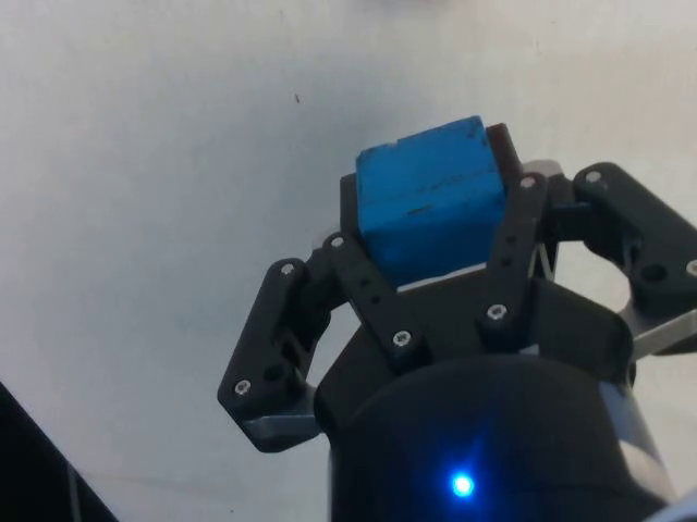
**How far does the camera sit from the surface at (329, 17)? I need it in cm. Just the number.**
32.7

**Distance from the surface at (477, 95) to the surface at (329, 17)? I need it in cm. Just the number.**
8.7

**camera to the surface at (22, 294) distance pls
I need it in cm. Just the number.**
46.3

